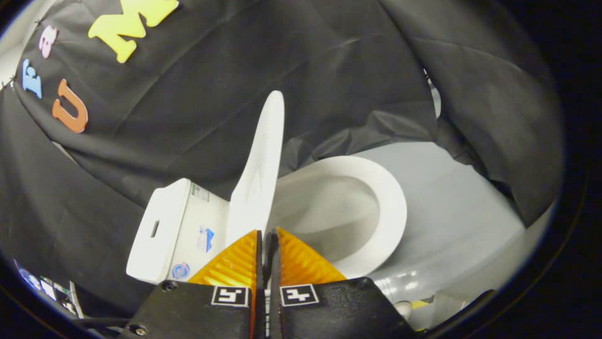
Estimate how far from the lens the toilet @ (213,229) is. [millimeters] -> 514
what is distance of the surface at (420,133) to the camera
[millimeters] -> 916
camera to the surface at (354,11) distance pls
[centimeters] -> 52.0
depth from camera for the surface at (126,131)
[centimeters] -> 78.5
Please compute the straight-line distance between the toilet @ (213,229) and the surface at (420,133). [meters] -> 1.052
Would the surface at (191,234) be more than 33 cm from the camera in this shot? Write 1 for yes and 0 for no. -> 1
